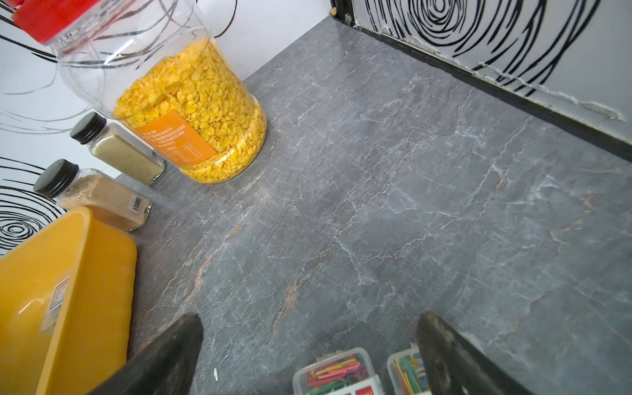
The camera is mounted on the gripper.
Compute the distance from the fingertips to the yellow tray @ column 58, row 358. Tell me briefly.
Distance is 20.9 centimetres.
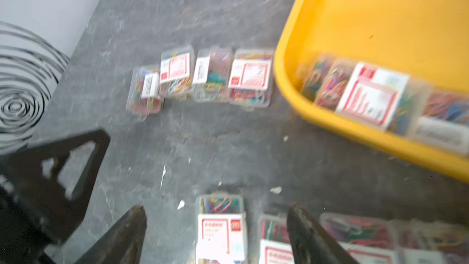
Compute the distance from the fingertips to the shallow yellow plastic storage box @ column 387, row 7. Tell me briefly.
Distance is 28.2 centimetres.
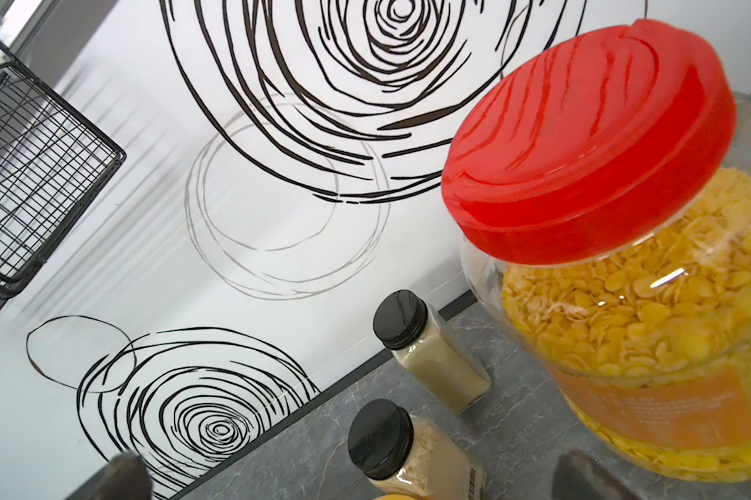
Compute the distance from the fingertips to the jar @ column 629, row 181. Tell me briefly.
Distance is 11.6 centimetres.
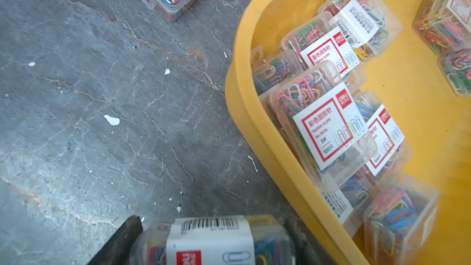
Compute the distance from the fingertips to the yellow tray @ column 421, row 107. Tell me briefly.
Distance is 26.7 centimetres.
